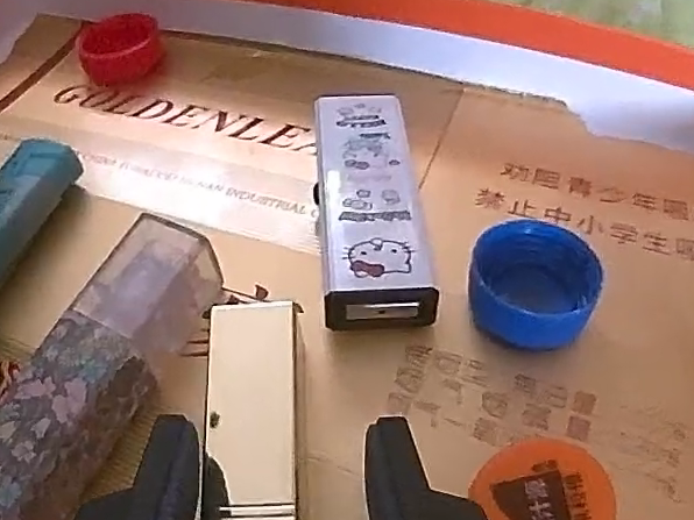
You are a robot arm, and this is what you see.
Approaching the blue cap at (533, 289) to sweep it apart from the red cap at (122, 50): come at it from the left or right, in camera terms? left
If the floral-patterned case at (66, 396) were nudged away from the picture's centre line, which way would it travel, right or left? left
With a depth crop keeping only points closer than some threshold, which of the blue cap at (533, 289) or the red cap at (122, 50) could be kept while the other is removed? the blue cap
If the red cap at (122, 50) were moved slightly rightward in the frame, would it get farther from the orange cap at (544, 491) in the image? no
